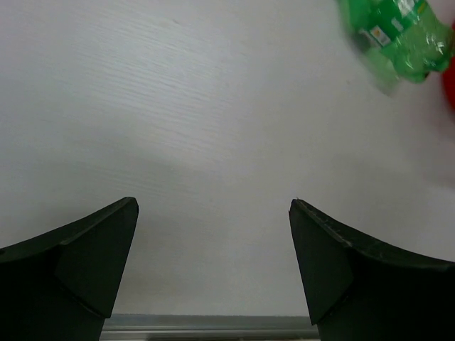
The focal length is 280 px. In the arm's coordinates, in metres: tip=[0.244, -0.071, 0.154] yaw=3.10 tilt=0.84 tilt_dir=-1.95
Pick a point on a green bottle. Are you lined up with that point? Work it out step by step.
Green bottle: pixel (411, 44)
Going straight down, the gripper lands at: (169, 176)
Offset right in the image ≈ 0.251 m
Offset up in the image ≈ 0.140 m
Image right, in the arm's axes = (cos(yaw), sin(yaw)) = (cos(3.10), sin(3.10)) = (-0.999, 0.042)
Image up, in the arm's axes = (-sin(yaw), cos(yaw)) = (-0.042, -0.999)
Move = offset right × image right + offset up × image up = 0.251 × (-0.999, 0.042) + 0.140 × (-0.042, -0.999) = (-0.257, -0.129) m
Goal = tip + move = (0.244, -0.071) + (-0.257, -0.129) = (-0.013, -0.200) m
Distance to move = √((-0.257)² + (-0.129)²) = 0.288 m
Lined up (within 0.02 m)? 0.288 ≥ 0.02, so no
